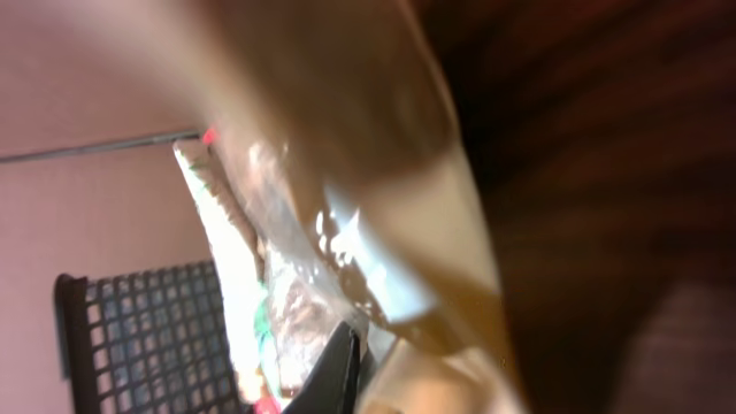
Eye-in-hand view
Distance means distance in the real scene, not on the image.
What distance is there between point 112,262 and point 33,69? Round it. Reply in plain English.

distance from point 112,262 to point 33,69 is roughly 21 in

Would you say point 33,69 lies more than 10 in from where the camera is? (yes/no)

Yes

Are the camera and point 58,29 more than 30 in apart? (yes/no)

No

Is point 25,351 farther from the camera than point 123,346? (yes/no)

Yes

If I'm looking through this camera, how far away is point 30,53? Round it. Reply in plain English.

The distance from the camera to point 30,53 comes out to 21 in.

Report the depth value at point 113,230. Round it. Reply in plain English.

Point 113,230 appears at a camera distance of 38 in.

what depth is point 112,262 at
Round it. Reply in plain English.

In camera coordinates, point 112,262 has a depth of 38 in.

